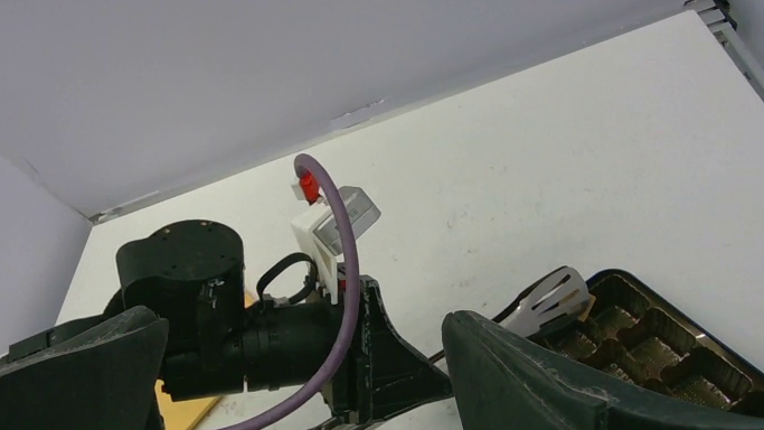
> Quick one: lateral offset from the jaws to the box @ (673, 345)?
Right by 31.6 cm
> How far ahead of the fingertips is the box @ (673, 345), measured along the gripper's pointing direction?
12.4 cm
